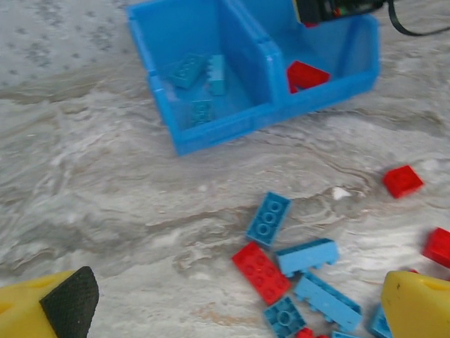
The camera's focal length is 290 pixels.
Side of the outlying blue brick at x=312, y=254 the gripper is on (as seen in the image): left
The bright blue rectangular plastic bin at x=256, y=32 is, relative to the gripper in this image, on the right.
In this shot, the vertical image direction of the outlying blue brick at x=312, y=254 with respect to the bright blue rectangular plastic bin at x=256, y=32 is down.
